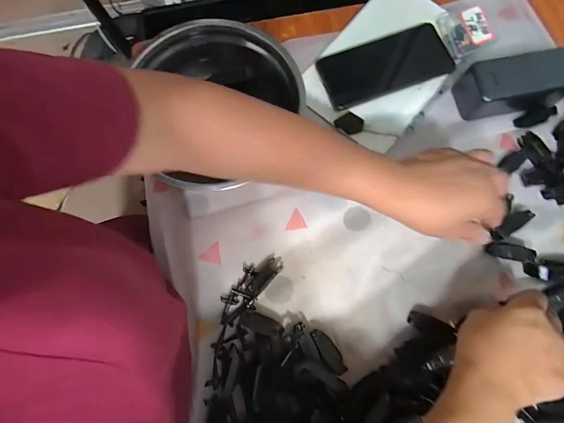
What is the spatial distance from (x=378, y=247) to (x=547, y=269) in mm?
179

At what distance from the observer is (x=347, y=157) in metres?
0.251

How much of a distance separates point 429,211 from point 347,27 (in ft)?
0.978

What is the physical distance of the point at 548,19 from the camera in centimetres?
58.1

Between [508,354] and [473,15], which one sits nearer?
[508,354]

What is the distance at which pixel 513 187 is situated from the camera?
15.19 inches

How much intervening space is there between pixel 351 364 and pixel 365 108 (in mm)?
303

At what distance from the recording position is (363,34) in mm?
422

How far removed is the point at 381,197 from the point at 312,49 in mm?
268

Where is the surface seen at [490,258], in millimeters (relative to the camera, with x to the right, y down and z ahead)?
(240, 55, 367)

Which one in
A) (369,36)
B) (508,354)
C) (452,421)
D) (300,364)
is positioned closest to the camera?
(452,421)

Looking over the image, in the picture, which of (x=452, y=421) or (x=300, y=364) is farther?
(x=300, y=364)

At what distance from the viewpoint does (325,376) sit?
0.331 meters

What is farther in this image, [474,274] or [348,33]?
[348,33]

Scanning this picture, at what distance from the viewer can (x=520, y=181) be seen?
1.275 feet

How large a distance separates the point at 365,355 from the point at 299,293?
3.75 inches

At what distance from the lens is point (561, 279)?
347 mm

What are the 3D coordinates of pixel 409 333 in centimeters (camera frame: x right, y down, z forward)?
(13.9, 13.4, 35.0)

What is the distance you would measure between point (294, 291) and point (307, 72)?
27.9 cm

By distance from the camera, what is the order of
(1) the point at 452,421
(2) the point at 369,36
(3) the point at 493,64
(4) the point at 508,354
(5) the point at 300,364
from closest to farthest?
(1) the point at 452,421
(4) the point at 508,354
(5) the point at 300,364
(3) the point at 493,64
(2) the point at 369,36

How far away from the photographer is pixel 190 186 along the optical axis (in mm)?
334

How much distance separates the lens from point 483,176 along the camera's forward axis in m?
0.264

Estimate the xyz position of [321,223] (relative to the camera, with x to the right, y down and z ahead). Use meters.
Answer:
(0.046, 0.014, 0.376)
